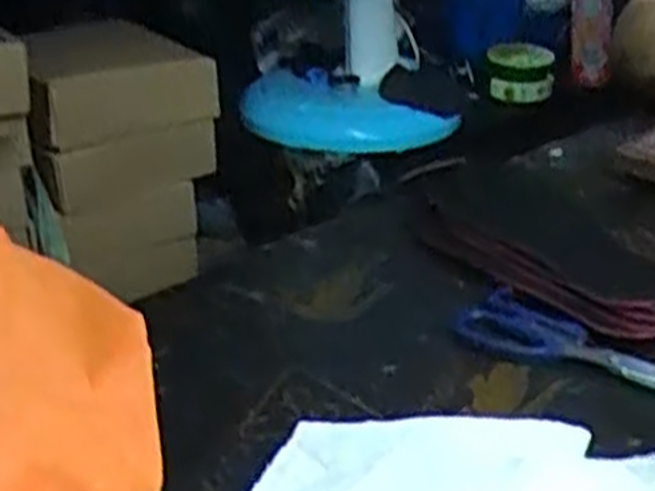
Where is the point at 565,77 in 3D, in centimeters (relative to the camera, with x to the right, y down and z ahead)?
(34.8, -24.6, 147.0)

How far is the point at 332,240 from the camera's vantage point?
85.1cm

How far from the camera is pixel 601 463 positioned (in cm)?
55.8

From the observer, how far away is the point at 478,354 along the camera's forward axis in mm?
677

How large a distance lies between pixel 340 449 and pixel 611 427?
164mm

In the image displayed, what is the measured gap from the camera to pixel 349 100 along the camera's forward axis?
1.325m

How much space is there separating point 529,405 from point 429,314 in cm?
12.1

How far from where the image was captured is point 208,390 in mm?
656

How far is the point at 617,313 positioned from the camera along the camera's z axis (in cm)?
68.4

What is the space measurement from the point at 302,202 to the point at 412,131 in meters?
0.158

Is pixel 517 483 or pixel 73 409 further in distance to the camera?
pixel 517 483

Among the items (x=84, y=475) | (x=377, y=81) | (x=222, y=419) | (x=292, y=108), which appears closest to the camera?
(x=84, y=475)

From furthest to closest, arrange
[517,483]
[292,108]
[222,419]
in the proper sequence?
1. [292,108]
2. [222,419]
3. [517,483]

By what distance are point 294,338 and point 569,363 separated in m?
0.189

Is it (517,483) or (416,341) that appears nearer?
(517,483)

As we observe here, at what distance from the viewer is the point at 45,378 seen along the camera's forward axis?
0.454m

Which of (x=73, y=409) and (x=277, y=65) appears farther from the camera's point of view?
(x=277, y=65)

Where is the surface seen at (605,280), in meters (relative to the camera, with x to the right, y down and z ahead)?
(0.211, 0.026, 0.763)

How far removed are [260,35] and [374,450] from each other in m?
0.880

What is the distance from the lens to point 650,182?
851 mm

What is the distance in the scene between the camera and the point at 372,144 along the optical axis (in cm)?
125.3

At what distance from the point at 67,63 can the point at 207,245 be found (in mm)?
284

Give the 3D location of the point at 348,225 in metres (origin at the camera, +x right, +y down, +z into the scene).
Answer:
(0.017, -0.017, 0.857)
